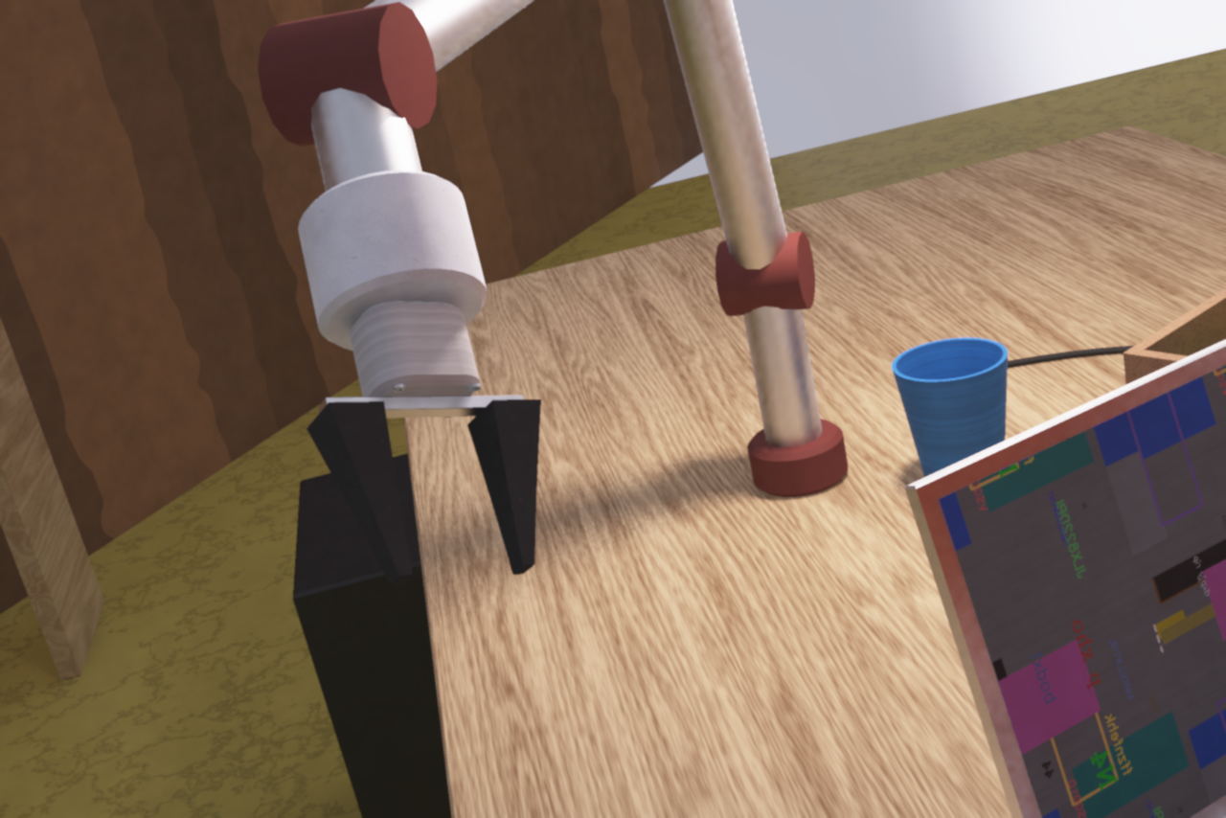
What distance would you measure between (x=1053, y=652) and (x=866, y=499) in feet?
1.423

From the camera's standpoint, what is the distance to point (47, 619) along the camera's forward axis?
278.7 cm

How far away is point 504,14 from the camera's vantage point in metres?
0.752

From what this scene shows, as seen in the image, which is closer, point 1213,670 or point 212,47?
point 1213,670

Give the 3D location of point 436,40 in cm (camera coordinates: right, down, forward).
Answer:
(-8.0, -16.8, 69.8)

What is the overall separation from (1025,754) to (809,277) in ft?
1.638

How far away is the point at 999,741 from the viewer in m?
0.648

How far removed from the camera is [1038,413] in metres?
1.168

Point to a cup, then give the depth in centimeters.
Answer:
[953,404], 103.8 centimeters

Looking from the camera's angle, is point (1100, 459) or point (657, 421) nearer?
point (1100, 459)

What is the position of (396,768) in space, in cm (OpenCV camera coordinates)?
(-27.3, 45.2, 192.9)

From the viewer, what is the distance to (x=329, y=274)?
61.5 centimetres

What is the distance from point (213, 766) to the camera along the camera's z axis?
96.35 inches

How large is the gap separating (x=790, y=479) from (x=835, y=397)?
18.9 cm

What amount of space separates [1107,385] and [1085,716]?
0.573 metres

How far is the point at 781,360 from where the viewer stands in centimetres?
109.2

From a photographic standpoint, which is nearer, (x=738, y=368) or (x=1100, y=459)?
(x=1100, y=459)

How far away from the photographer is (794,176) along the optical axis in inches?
205.39
